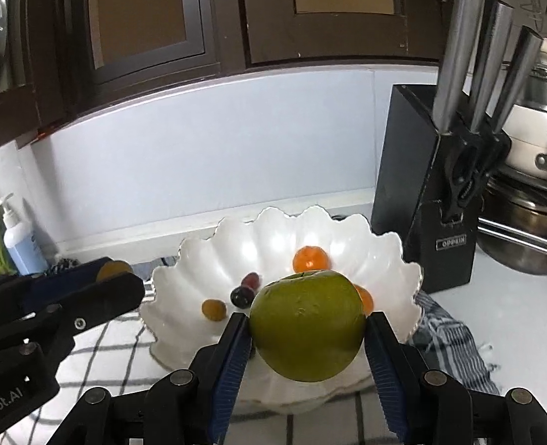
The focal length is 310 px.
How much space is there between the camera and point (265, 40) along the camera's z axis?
408mm

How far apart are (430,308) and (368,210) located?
0.205m

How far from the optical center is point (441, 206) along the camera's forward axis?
285 mm

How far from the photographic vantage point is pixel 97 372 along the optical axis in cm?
28.6

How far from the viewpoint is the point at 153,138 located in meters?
0.405

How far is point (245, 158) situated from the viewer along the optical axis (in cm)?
43.3

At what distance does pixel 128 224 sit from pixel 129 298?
0.385 m

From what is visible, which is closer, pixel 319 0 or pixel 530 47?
pixel 530 47

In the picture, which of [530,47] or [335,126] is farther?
[335,126]

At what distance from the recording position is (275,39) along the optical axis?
408mm

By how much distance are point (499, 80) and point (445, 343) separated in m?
0.262

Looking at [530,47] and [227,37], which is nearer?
[530,47]

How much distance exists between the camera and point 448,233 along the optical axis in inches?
11.61

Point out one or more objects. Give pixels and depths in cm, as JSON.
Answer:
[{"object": "black knife block", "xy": [437, 203], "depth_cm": 28.4}, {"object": "bowl", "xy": [381, 262], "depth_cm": 32.6}, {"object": "green apple", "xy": [306, 324], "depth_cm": 10.4}]

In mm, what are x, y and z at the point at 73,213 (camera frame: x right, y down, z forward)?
(-348, -20, 446)

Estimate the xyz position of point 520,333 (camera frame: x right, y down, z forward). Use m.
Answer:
(0.269, 0.121, 0.238)

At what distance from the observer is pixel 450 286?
321mm

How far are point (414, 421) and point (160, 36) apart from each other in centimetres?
61.1
